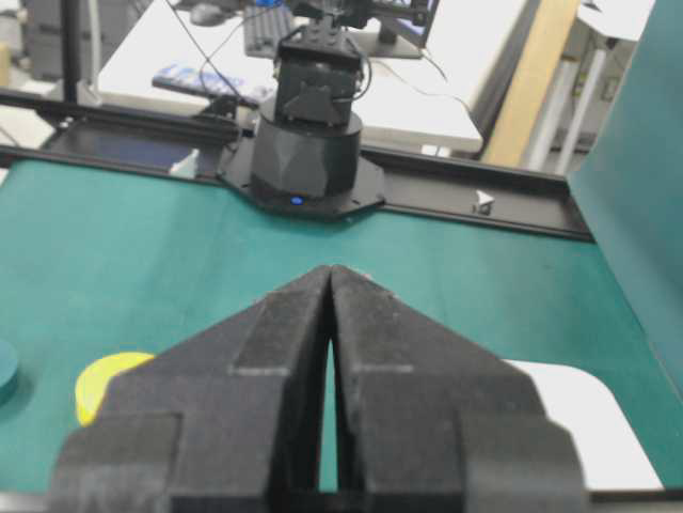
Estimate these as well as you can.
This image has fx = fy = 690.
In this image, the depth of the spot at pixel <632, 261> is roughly 75.4cm.
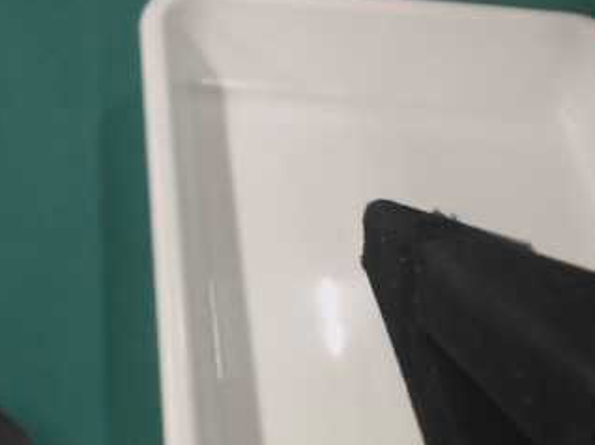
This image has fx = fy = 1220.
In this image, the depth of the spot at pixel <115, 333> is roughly 42.4cm.
